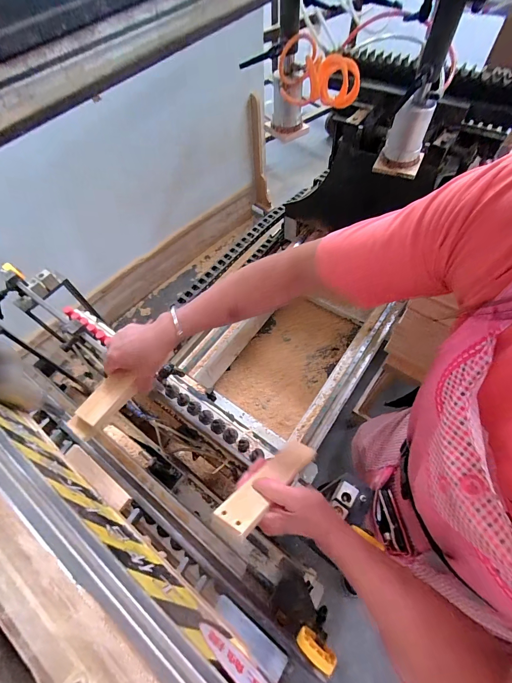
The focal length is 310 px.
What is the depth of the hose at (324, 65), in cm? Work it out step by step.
Endpoints: (278, 71), (359, 71)
True span: about 18.6 cm
Apparent span = 359 - 278 = 81 px
Depth = focal length * true span / apparent span = 310 * 18.6 / 81 = 71.2 cm
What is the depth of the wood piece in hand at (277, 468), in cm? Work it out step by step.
Endpoints: (301, 443), (227, 528)
True span: about 14.8 cm
Apparent span = sqrt((301 - 227)^2 + (528 - 443)^2) = 113 px
Depth = focal length * true span / apparent span = 310 * 14.8 / 113 = 40.6 cm
